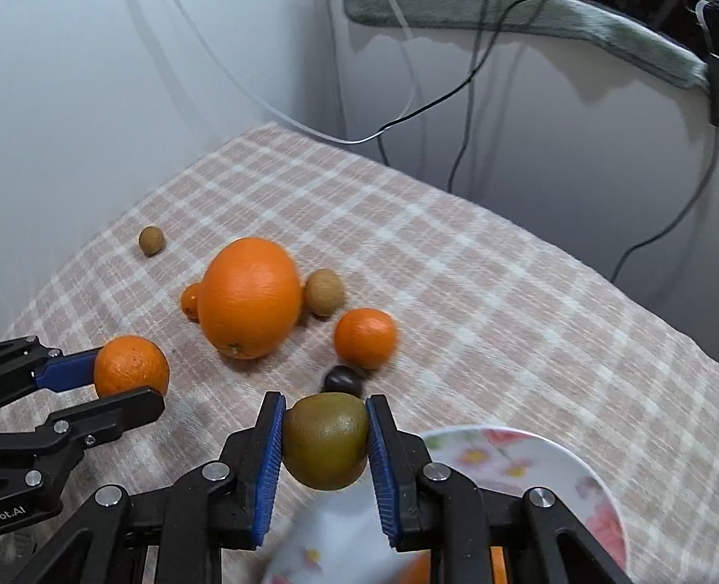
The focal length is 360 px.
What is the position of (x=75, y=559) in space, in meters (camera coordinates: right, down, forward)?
(-0.055, 0.053, 0.037)

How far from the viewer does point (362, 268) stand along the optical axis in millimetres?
259

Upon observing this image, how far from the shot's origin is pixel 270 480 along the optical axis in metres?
0.080

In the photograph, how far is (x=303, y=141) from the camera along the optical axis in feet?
1.252

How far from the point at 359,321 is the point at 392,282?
6.7cm

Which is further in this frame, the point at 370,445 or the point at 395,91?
the point at 395,91

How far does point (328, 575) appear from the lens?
0.122 metres

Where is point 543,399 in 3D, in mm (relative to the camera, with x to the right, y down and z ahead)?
(116, 63, 192)

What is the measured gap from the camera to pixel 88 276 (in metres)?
0.274

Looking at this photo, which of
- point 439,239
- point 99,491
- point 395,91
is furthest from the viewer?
point 395,91

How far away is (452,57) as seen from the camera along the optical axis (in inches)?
13.79

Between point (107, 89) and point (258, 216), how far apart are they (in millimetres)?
221

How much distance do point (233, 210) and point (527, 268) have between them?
0.261 meters

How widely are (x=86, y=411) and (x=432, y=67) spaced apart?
47.4cm

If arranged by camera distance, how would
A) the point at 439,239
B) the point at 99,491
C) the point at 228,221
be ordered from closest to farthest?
the point at 99,491, the point at 439,239, the point at 228,221

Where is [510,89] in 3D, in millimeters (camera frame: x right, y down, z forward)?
(179, -232, 334)

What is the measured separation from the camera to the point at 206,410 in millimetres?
194

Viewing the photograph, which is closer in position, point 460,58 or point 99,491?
point 99,491

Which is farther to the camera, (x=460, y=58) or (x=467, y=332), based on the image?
(x=460, y=58)

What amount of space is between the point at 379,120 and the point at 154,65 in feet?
1.081

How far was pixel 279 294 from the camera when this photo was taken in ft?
0.641

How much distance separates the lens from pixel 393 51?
0.393 meters

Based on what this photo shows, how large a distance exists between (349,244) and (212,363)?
13.4 centimetres
